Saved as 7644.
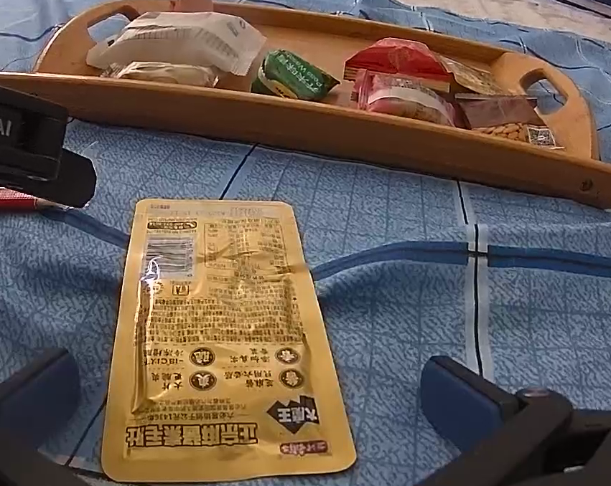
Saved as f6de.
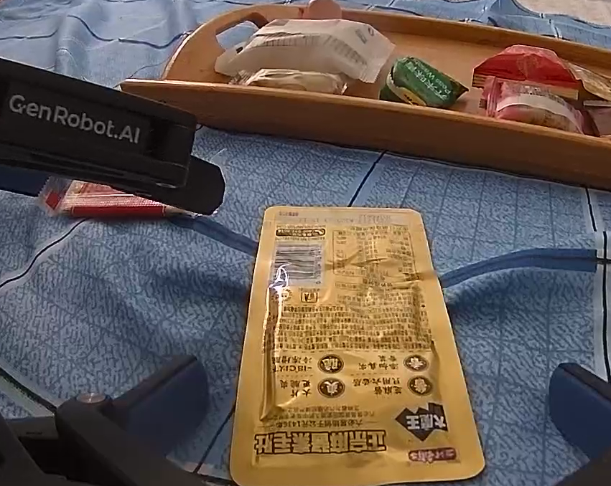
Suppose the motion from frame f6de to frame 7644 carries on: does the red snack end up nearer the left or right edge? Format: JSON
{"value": "left"}
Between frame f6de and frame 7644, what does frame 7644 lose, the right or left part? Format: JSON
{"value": "left"}
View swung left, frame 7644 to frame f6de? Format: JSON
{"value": "yes"}
